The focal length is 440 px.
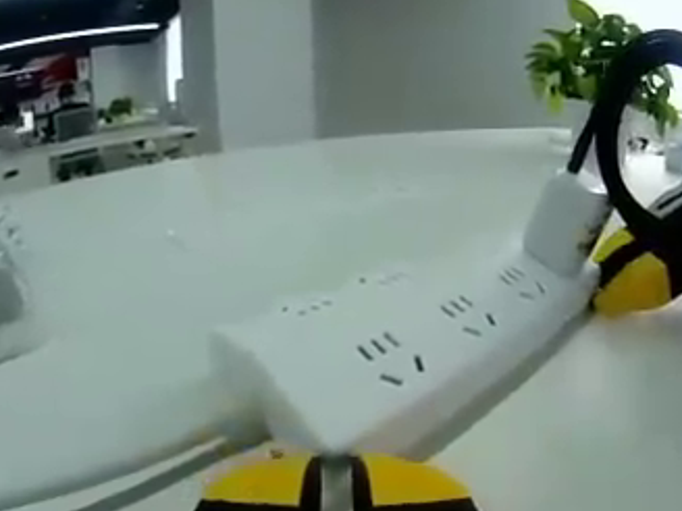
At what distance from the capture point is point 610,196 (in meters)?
0.189

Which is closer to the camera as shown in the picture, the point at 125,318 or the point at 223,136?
the point at 125,318

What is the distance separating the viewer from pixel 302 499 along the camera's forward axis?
0.083 metres

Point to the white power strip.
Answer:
(423,343)

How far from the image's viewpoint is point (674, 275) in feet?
0.637

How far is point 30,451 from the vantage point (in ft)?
0.422

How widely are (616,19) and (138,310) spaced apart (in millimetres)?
1030

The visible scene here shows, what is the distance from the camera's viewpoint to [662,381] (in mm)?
162

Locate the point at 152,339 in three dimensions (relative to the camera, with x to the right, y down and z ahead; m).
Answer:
(-0.098, 0.044, 0.213)

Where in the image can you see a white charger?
(566, 219)

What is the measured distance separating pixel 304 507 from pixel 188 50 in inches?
116.80

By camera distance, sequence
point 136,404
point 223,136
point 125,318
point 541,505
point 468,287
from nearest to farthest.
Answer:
point 541,505, point 136,404, point 468,287, point 125,318, point 223,136

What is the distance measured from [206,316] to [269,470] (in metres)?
0.156

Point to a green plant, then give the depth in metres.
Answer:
(581,61), 0.789 metres

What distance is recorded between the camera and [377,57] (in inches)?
115.41

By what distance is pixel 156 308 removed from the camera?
0.812 ft

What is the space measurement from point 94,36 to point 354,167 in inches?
184.02

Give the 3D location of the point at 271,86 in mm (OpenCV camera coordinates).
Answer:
(-421, -1035, 2533)

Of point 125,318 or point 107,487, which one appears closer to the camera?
point 107,487

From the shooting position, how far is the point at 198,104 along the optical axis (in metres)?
2.552
